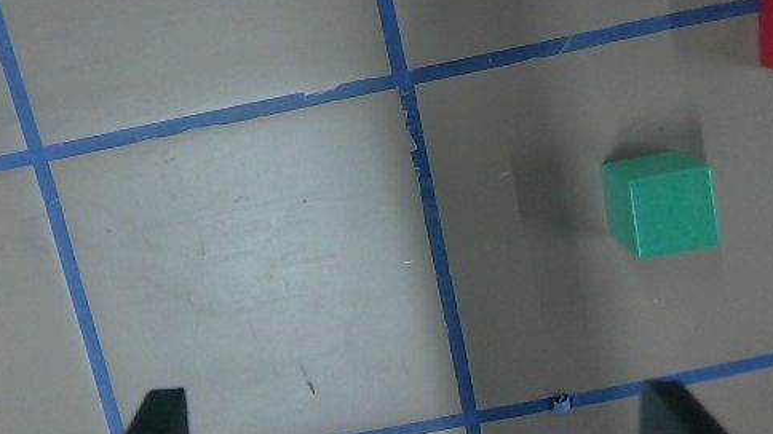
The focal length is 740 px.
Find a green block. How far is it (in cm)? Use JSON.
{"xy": [660, 195], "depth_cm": 43.0}
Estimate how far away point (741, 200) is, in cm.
47.9
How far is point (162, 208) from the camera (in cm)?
48.6
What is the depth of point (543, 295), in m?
0.492
